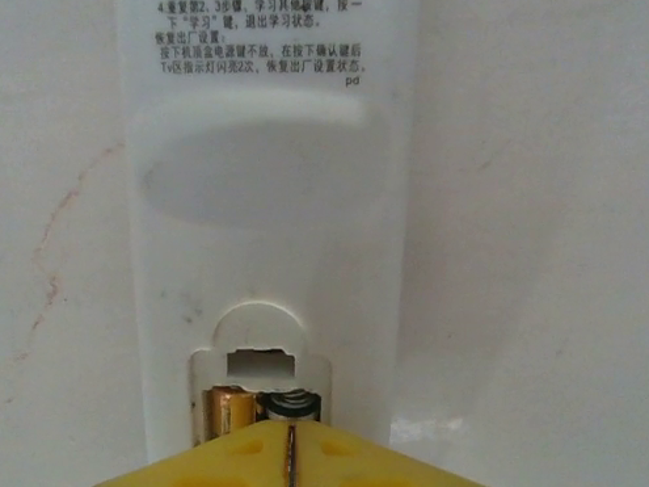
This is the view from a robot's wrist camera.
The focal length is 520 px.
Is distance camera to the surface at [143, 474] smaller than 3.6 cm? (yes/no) no
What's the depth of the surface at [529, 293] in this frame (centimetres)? The camera is 10.6 cm from the surface at [529, 293].
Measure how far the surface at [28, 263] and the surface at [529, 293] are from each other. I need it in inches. approx 4.1 in
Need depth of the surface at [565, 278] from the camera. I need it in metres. Close to 0.105 m.
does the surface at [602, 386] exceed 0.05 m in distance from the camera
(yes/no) yes
